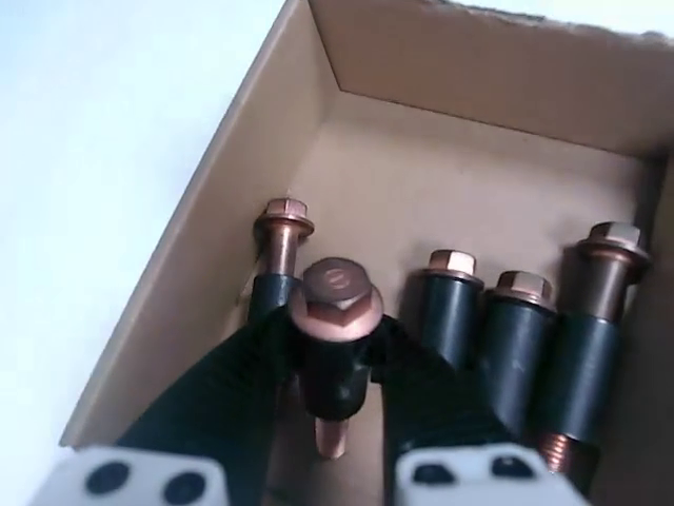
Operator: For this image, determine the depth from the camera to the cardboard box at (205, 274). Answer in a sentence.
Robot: The cardboard box at (205, 274) lies at roughly 6 in from the camera.
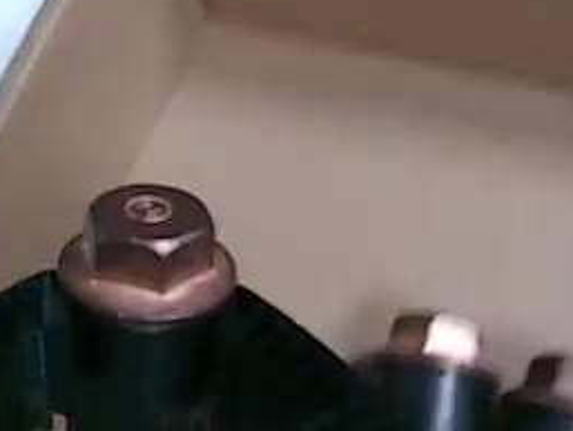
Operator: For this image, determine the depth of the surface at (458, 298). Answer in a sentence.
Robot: The surface at (458, 298) lies at roughly 7 in from the camera.
